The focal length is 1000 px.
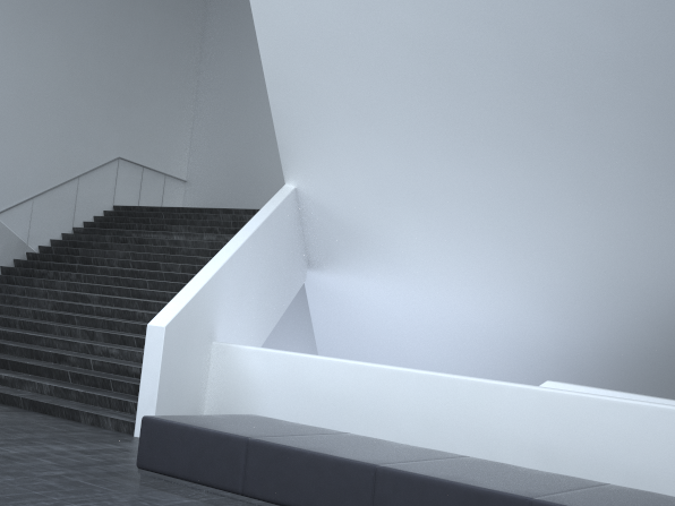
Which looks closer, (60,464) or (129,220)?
(60,464)

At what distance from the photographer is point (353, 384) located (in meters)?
11.8

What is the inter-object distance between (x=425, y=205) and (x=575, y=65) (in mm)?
4184

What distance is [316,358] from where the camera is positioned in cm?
1213

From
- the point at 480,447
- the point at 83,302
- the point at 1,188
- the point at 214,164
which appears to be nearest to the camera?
the point at 480,447

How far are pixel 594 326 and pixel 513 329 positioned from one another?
1.62m

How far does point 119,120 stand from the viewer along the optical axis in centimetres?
2233

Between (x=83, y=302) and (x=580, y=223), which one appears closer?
(x=580, y=223)

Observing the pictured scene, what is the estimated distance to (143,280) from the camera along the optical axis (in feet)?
54.1

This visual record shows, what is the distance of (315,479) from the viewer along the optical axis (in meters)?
7.37

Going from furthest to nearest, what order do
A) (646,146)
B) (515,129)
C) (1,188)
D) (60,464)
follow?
1. (1,188)
2. (515,129)
3. (646,146)
4. (60,464)

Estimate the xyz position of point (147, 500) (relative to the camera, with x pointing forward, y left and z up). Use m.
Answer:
(7.74, 1.46, -1.91)

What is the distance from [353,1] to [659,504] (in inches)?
309

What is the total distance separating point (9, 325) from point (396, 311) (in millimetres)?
6630

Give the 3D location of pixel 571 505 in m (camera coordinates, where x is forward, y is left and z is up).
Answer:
(6.40, -1.43, -1.55)

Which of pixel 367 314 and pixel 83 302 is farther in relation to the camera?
pixel 367 314

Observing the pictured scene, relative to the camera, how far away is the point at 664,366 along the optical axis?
14.3 meters

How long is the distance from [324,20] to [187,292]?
4137 mm

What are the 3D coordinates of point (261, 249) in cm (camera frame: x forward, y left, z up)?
(1510, 115, 5)

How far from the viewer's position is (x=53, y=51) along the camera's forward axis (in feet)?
64.8

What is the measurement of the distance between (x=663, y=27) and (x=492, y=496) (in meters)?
5.77

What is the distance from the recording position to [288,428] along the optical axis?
28.7 feet

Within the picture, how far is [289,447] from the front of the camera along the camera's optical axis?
754cm
